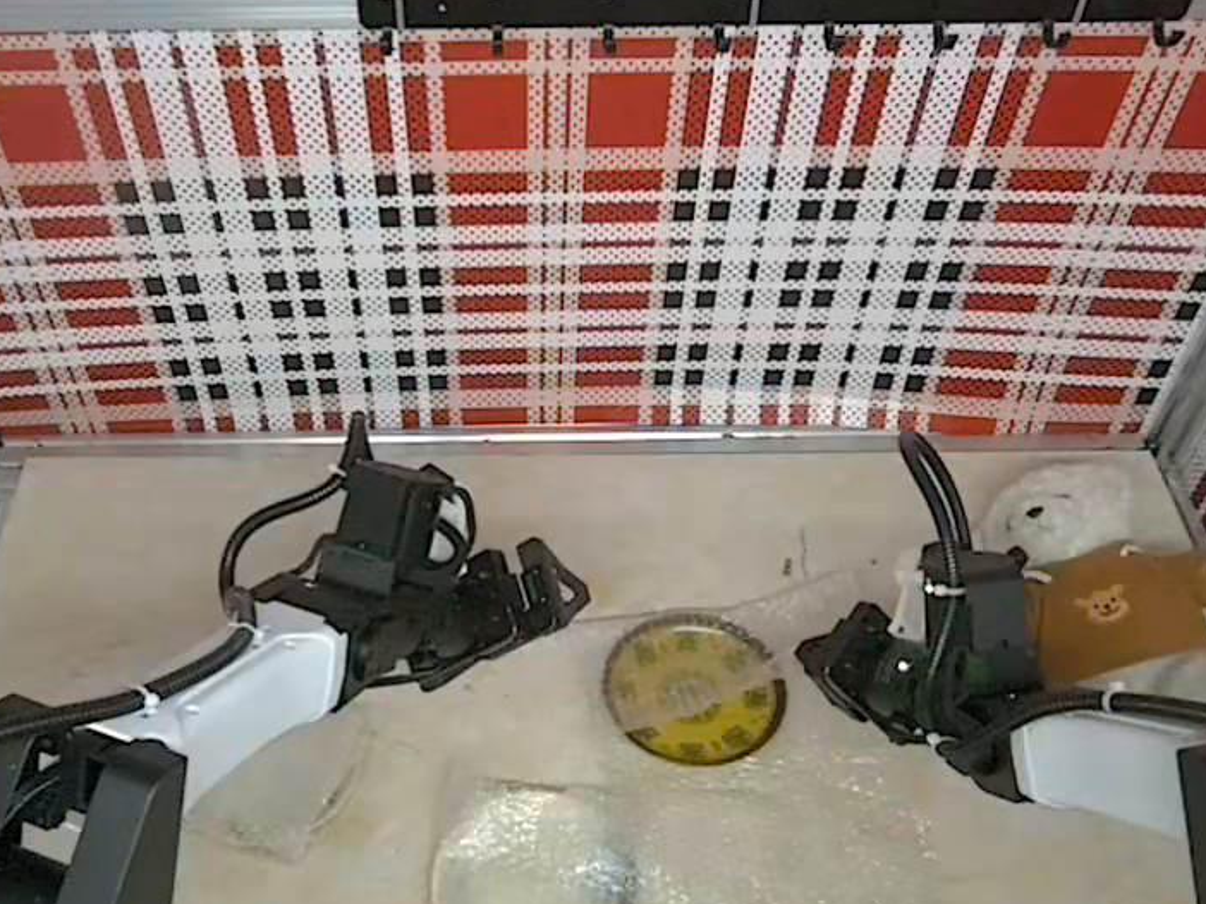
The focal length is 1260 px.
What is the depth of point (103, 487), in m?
1.23
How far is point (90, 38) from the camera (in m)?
0.95
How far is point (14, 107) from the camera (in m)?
0.99
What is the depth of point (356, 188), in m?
1.07
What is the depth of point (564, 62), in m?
0.98
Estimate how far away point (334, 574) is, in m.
0.77
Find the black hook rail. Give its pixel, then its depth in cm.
(830, 9), 90.4 cm
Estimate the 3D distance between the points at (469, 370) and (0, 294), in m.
0.44
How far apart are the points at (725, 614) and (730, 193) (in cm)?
36.0
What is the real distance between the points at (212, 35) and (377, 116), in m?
0.14
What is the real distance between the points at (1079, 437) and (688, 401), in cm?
39.6
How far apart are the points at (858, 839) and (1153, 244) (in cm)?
59.5
